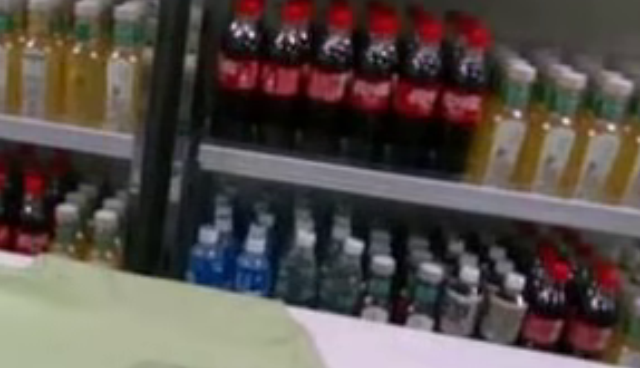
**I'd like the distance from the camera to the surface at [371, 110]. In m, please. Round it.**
~1.24 metres

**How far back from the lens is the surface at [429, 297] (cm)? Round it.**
~127 centimetres

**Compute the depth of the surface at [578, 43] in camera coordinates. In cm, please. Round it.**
~156 centimetres

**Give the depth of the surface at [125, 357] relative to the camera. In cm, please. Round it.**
~40 centimetres

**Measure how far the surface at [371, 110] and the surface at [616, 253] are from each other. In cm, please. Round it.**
~58 centimetres

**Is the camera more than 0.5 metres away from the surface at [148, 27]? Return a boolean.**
true

